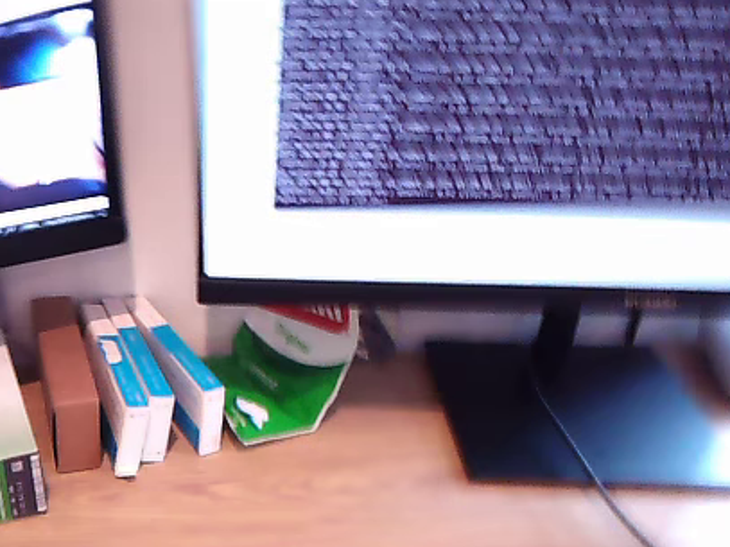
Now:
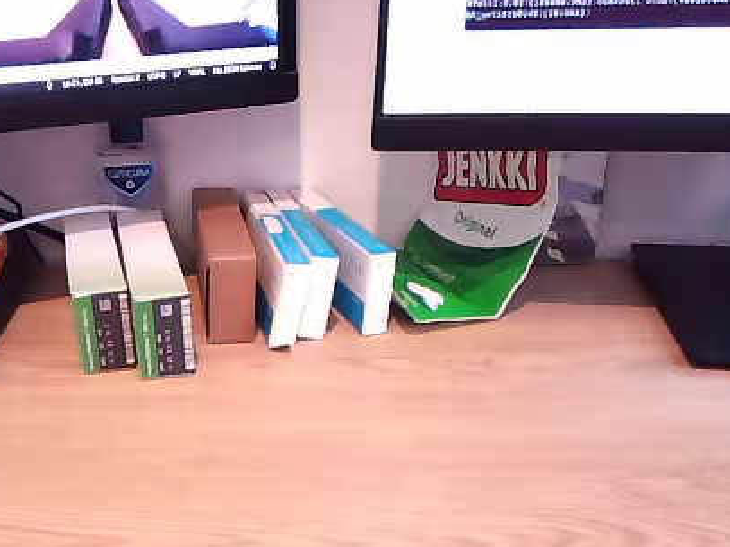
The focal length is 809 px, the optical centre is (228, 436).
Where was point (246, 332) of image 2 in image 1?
[93, 460]
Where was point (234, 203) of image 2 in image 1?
[72, 321]
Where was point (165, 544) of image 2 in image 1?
out of view
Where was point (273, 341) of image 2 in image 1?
[119, 470]
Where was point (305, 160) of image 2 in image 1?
[138, 269]
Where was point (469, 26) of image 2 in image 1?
[278, 206]
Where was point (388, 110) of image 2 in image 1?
[210, 273]
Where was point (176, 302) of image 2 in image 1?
[26, 459]
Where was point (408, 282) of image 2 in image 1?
[237, 398]
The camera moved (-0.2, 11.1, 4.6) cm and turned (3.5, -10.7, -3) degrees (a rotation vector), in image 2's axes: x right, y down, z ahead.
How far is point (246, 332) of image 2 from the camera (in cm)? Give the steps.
Same point in image 1: (93, 460)
Lens distortion: small
With the camera's turn undone = (93, 460) rotated by (-3.5, 10.7, 3) degrees = (243, 506)
Disparity in y = 506 - 332 = 174 px
Pixels from centre = 506 - 436 = 70 px
Depth = (focal length · move down - pixels from centre · move ahead) / disparity = (809 · 11.1 - 70 · 4.6) / 174 = (8979.9 - 322) / 174 = 8657.9 / 174 = 49.8 cm
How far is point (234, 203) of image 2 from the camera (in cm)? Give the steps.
Same point in image 1: (72, 321)
Lens distortion: small
With the camera's turn undone = (72, 321) rotated by (-3.5, 10.7, 3) degrees = (230, 369)
Disparity in y = 369 - 203 = 166 px
Pixels from centre = 369 - 436 = -67 px
Depth = (focal length · move down - pixels from centre · move ahead) / disparity = (809 · 11.1 - (-67) · 4.6) / 166 = (8979.9 - (-308.2)) / 166 = 9288.1 / 166 = 56.0 cm
